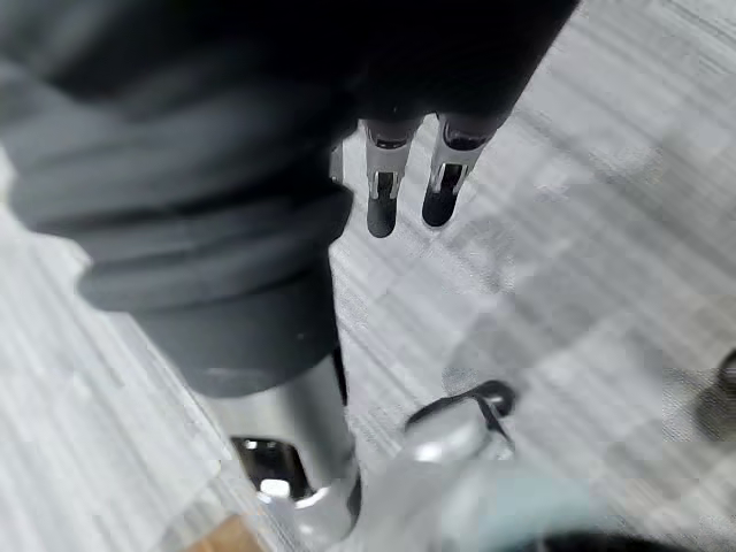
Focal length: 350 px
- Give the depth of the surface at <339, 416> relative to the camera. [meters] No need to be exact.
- Approximately 0.09 m.
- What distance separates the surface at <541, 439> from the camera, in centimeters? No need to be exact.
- Approximately 52 cm.
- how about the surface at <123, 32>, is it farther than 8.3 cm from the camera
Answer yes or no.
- No.
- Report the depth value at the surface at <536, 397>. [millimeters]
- Approximately 521 mm.
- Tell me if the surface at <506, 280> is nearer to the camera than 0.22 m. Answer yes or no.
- No.
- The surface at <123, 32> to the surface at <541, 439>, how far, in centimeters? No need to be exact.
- Approximately 62 cm.
